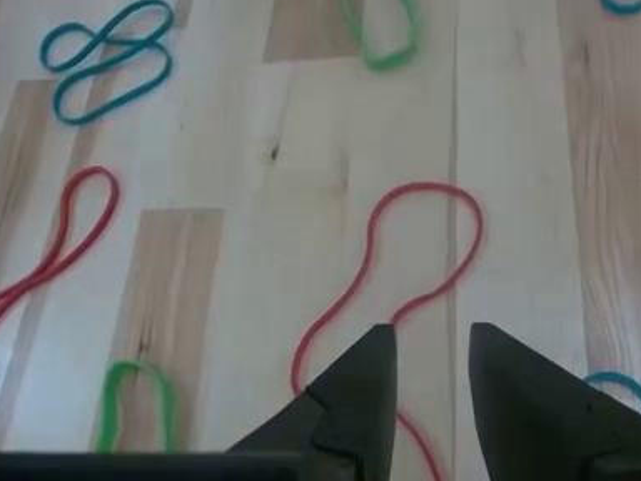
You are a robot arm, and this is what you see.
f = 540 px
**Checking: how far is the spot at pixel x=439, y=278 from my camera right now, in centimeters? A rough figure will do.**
about 20 centimeters

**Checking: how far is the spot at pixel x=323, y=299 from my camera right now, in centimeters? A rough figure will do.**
about 20 centimeters

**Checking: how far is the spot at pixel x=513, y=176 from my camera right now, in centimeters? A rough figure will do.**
about 20 centimeters

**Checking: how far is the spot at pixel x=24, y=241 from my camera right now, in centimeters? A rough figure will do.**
about 25 centimeters

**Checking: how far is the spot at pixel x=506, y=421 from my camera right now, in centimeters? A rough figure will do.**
about 8 centimeters

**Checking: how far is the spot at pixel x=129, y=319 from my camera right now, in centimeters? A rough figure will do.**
about 22 centimeters

